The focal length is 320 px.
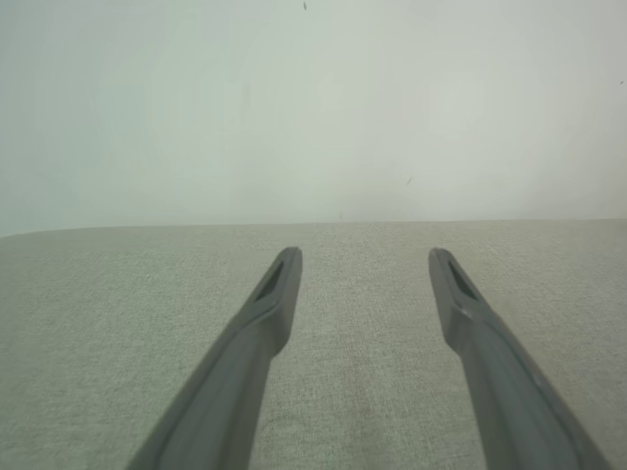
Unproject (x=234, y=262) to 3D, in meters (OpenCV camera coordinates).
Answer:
(-0.071, 0.025, 0.299)

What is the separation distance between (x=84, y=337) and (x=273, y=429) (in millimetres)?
150

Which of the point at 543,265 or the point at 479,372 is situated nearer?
the point at 479,372

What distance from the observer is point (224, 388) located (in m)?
0.064

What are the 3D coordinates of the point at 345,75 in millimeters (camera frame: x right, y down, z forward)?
(50, -241, 479)

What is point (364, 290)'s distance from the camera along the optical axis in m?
0.255

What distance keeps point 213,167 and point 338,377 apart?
0.431 meters

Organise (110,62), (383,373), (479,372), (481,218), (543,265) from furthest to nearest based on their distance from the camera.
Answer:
1. (481,218)
2. (110,62)
3. (543,265)
4. (383,373)
5. (479,372)

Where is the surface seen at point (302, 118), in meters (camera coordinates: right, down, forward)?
(-0.016, -0.182, 0.504)

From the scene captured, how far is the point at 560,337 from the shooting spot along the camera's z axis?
204 millimetres

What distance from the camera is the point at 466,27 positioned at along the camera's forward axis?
1.494ft

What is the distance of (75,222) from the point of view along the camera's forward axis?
55.6cm

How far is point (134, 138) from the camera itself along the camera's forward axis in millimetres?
505

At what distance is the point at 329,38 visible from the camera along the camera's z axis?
1.503 feet

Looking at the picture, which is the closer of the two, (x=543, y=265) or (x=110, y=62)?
(x=543, y=265)

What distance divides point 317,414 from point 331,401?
0.034ft

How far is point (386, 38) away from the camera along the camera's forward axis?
45.9 centimetres

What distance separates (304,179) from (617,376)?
1.537ft

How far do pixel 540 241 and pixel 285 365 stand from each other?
33.2 centimetres

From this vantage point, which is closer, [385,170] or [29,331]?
[29,331]

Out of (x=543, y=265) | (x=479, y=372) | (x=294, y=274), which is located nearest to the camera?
(x=479, y=372)

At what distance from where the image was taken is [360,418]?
16.3cm

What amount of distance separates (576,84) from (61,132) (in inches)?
32.76
